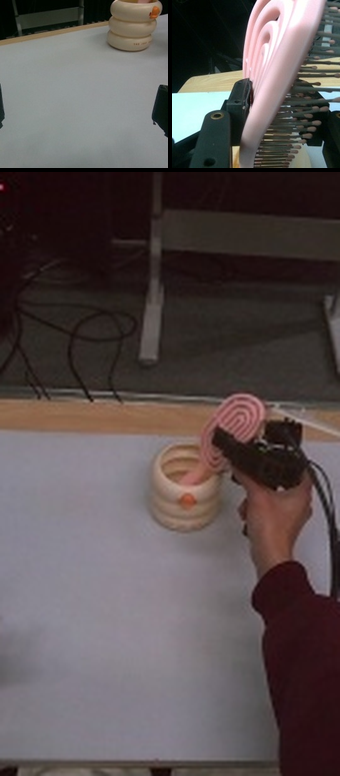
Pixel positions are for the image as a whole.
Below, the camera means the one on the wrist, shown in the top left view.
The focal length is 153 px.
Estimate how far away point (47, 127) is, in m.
0.19
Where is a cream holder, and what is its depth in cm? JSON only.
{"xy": [133, 26], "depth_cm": 31.1}
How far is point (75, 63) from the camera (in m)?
0.32
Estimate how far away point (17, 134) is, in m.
0.19
